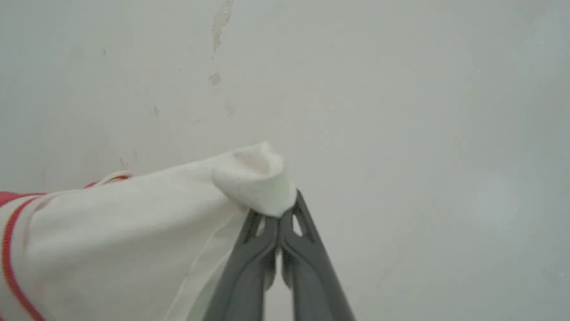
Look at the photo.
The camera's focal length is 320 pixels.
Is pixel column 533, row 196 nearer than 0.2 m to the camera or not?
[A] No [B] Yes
A
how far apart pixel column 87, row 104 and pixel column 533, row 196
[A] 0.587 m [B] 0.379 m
A
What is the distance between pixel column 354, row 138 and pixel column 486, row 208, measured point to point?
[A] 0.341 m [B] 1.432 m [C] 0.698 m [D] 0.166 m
D
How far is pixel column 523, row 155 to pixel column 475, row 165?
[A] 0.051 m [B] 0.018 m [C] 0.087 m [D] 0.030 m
A
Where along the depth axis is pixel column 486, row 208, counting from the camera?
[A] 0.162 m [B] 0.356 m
B
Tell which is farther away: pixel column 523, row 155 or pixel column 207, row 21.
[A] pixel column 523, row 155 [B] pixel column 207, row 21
B
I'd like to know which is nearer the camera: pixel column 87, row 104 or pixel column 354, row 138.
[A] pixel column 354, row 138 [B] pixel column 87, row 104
A
